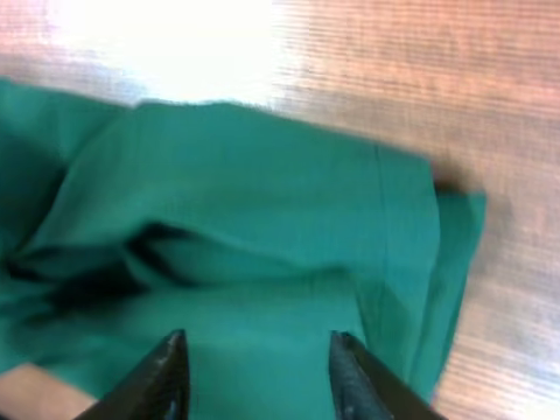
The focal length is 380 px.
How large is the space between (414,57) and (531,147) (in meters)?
0.069

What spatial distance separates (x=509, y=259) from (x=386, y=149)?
8.1cm

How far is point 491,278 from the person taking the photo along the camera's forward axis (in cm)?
19.5

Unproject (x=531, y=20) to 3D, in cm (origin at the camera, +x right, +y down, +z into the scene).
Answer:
(11.2, -8.4, 17.0)

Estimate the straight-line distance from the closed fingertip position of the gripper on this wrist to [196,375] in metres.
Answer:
0.184

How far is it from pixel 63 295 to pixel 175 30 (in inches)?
7.71

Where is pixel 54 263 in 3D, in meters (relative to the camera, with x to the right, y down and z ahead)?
(-0.156, 0.037, 0.255)

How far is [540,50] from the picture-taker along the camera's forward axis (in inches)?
6.71

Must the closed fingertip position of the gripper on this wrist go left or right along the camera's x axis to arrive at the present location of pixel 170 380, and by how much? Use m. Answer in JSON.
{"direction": "left", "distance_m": 0.018}

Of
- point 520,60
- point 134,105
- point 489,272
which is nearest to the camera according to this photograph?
point 520,60

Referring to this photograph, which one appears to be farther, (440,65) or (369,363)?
(440,65)

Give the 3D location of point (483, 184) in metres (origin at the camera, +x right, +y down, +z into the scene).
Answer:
(0.100, -0.012, 0.188)

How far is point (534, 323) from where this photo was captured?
19.2 cm

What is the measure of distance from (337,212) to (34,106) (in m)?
0.244

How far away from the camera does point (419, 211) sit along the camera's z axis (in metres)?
0.186

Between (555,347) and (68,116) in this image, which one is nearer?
(555,347)

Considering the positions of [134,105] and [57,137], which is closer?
[134,105]

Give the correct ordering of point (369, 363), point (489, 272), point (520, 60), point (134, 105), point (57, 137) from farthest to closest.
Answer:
point (57, 137) → point (134, 105) → point (489, 272) → point (520, 60) → point (369, 363)

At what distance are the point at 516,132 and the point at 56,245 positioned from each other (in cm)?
27.6

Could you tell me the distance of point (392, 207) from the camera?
0.189 meters

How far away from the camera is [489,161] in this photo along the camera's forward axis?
0.185m

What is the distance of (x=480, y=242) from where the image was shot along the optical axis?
19.3cm

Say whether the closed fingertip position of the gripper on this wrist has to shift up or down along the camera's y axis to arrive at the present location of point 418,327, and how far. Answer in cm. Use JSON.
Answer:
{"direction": "down", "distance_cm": 2.7}

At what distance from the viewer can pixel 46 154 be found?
283 millimetres

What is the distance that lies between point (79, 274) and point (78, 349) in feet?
0.172

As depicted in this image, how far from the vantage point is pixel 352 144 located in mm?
198

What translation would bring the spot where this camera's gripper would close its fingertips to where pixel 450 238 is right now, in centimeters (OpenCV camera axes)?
(8.8, -2.0, 9.5)
